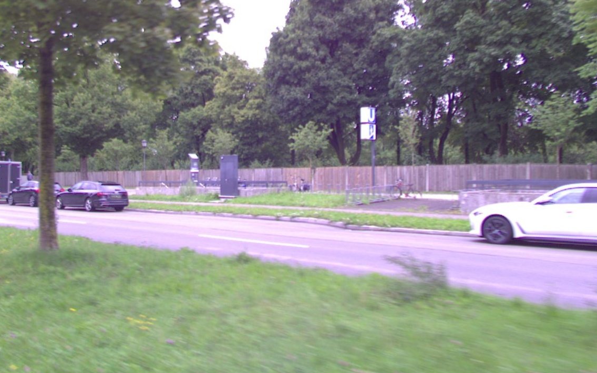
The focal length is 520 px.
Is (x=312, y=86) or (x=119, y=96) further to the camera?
(x=312, y=86)

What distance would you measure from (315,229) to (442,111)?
3477 centimetres

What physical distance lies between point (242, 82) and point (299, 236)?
3731 cm

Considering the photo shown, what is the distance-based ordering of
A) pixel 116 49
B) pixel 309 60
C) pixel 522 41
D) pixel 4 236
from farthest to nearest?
pixel 309 60 > pixel 522 41 > pixel 4 236 > pixel 116 49

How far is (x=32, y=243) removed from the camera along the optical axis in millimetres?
9460

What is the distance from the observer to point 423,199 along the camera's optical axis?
24.7 m

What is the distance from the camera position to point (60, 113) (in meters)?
36.0

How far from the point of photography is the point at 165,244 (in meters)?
11.1

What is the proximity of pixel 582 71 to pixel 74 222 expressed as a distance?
30182 mm

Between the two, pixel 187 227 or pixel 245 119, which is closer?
pixel 187 227

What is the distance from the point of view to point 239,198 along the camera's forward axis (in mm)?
26010

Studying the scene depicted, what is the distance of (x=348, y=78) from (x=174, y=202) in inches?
811

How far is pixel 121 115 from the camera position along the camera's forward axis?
141 feet

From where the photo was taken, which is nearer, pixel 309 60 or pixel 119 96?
pixel 119 96

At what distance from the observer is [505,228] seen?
12.8m

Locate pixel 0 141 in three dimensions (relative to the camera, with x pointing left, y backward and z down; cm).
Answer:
(2795, -4737, -413)

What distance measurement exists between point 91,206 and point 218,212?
675 cm

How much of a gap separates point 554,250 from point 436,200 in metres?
13.3

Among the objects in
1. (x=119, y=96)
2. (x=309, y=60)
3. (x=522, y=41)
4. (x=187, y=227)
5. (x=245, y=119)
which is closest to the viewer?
(x=187, y=227)

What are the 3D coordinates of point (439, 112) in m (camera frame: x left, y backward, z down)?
(-12.50, -47.38, -6.42)

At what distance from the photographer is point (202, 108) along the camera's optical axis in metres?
53.9

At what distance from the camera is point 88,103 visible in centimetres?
3543

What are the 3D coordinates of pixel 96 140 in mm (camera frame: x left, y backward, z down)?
(16214, -41060, -3642)
